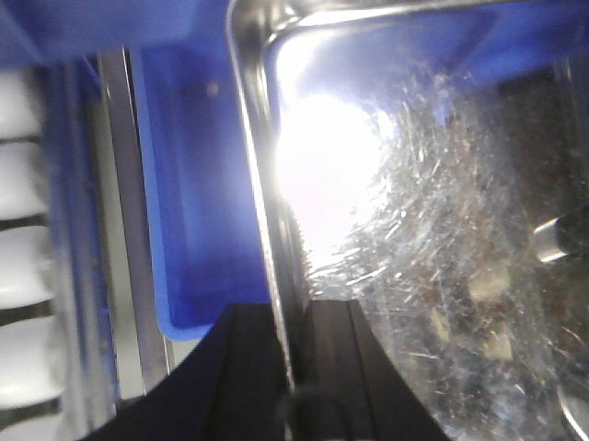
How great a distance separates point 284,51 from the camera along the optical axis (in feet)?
0.559

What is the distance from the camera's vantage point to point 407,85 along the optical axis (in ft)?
0.617

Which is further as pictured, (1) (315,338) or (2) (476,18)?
(2) (476,18)

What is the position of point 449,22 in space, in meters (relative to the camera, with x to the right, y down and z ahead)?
(0.064, -0.068, 0.176)

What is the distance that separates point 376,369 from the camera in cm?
8.4

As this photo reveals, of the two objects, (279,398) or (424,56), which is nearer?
(279,398)

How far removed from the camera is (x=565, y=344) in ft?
0.598

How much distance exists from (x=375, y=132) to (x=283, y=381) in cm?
12.1

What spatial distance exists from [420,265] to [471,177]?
0.144ft

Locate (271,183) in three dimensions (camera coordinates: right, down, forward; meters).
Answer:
(-0.003, -0.004, 0.123)

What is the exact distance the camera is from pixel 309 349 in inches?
3.67

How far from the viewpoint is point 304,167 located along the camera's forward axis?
178 mm

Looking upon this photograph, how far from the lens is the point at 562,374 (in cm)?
18.0

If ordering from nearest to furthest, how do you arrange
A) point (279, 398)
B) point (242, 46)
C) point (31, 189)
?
1. point (279, 398)
2. point (242, 46)
3. point (31, 189)

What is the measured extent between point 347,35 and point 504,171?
8.7 centimetres

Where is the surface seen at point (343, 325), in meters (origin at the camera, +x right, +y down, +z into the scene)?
(0.013, 0.028, 0.099)

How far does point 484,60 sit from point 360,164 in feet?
0.232

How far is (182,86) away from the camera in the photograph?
678 mm

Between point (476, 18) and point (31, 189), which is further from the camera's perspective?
point (31, 189)

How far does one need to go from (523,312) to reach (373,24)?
0.128m

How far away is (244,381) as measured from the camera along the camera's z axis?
8.3 cm

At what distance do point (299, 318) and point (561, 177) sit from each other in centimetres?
15.2

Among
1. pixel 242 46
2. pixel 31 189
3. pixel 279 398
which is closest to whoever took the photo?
pixel 279 398
